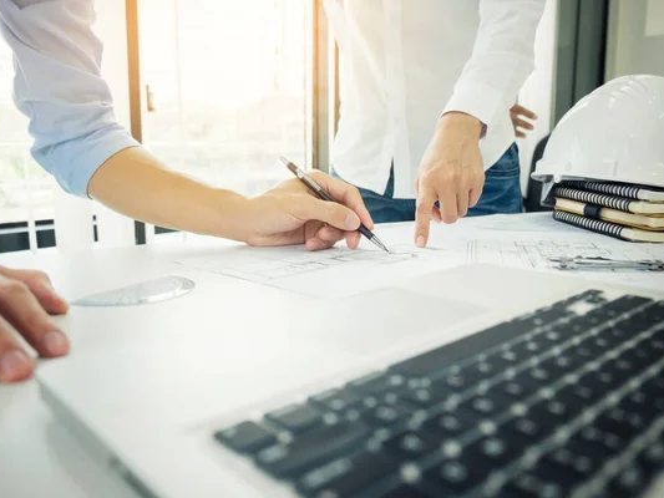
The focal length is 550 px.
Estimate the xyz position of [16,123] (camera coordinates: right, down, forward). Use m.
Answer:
(-1.04, -0.41, 1.81)

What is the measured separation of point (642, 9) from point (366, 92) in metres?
1.31

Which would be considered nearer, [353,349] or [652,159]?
[353,349]

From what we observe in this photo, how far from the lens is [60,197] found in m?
1.65

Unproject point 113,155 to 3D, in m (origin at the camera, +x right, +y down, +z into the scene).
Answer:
(-0.30, -0.13, 0.75)

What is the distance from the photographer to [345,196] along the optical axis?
830 mm

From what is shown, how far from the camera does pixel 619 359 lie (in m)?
0.30

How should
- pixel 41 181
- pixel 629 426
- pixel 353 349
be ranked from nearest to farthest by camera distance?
pixel 629 426
pixel 353 349
pixel 41 181

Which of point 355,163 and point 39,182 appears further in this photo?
point 39,182

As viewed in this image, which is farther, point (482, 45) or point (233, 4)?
point (233, 4)

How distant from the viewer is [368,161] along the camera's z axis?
1.26 meters

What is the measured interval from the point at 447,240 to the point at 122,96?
1244mm

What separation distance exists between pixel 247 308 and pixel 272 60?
1.94 m

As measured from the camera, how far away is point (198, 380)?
30cm

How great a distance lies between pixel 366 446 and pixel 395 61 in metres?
1.07

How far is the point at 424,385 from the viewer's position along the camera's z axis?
0.26 m

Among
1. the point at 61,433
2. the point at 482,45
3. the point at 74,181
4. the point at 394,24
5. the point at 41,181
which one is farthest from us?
the point at 41,181

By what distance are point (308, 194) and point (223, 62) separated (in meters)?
1.48

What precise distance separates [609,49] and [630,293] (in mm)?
2002

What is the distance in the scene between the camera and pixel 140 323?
0.41 m

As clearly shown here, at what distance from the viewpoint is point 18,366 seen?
318 millimetres

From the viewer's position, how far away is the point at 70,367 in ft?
1.04

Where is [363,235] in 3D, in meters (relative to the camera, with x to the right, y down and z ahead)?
(0.05, -0.02, 0.85)
